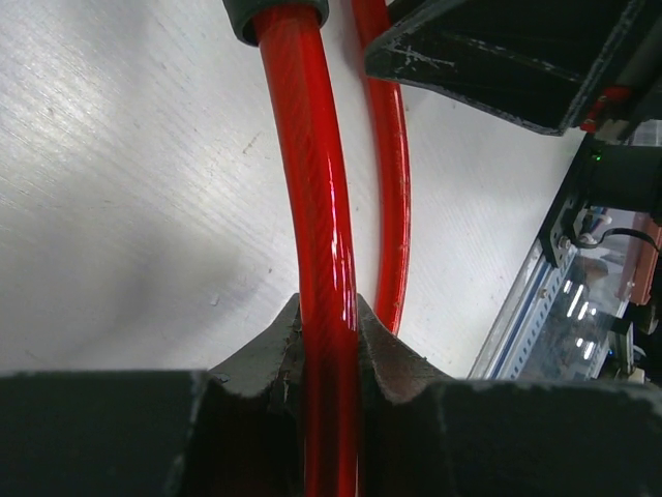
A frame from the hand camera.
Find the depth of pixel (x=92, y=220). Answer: ~4.6 inches.
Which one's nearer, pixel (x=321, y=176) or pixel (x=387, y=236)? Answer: Pixel (x=321, y=176).
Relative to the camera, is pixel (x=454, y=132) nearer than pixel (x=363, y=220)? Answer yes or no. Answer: No.
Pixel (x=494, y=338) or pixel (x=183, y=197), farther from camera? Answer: Pixel (x=494, y=338).
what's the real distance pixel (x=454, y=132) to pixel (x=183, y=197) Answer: ~6.4 inches.
